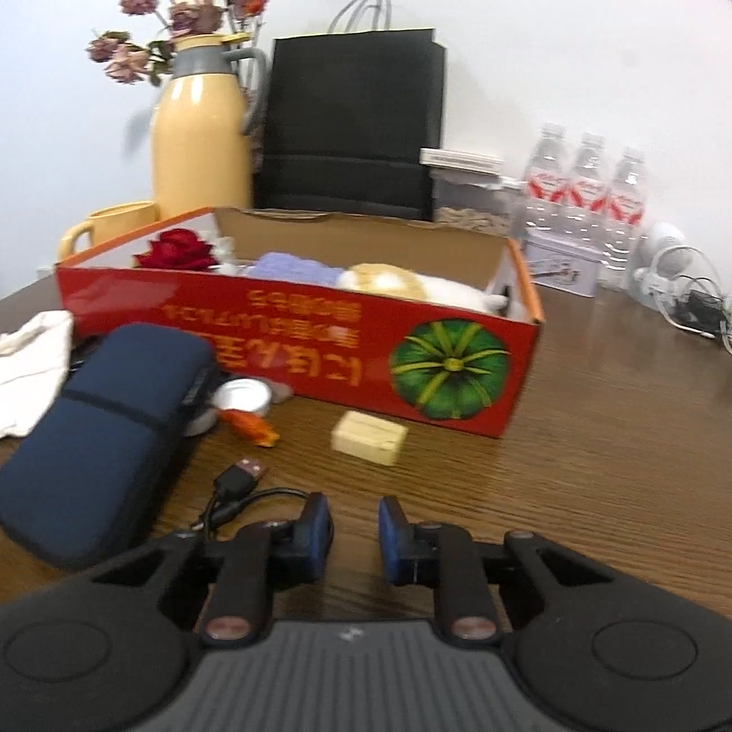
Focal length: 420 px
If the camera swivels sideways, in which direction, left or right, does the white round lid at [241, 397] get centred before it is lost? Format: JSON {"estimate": "left"}
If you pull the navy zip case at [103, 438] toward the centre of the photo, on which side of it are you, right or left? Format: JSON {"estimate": "right"}
